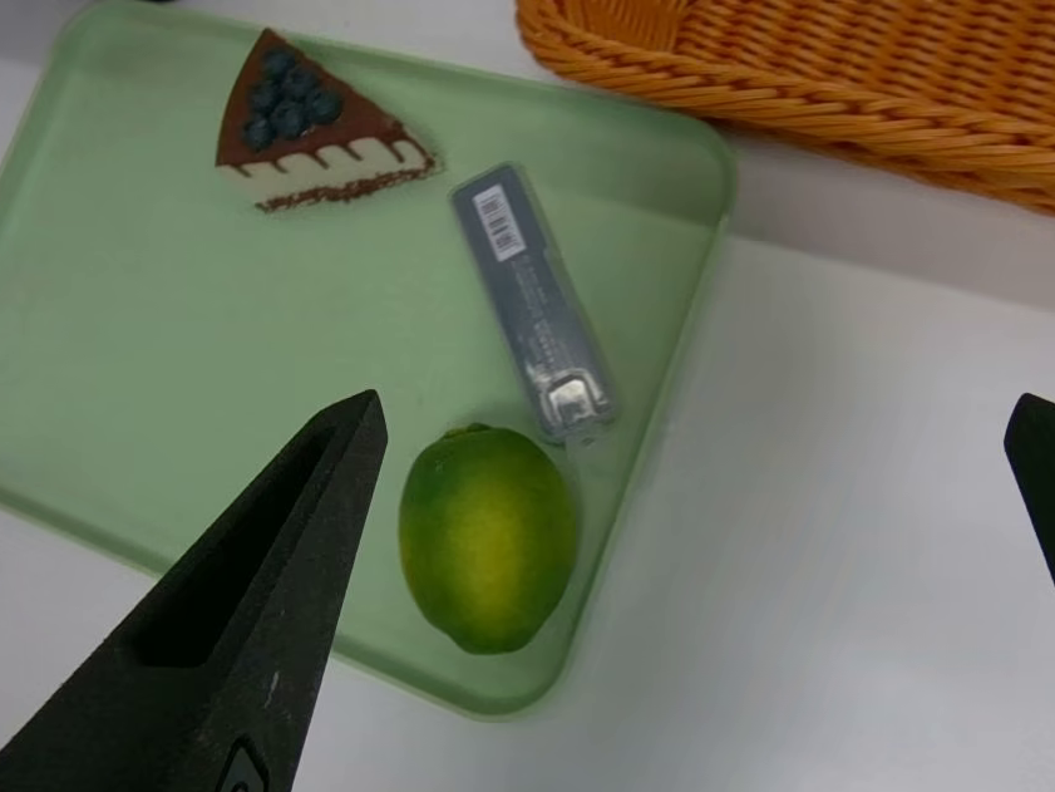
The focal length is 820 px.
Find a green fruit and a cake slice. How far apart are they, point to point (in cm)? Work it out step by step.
Green fruit: pixel (484, 506), depth: about 28.5 cm
Cake slice: pixel (318, 146), depth: about 34.8 cm
Difference across the image: about 17.2 cm
Depth difference = 34.8 - 28.5 = 6.3 cm
Distance = sqrt(difference across the image^2 + depth difference^2) = sqrt(17.2^2 + 6.3^2) = 18.3 cm
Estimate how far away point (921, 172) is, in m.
0.330
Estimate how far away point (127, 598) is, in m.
0.381
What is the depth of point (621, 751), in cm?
32.2
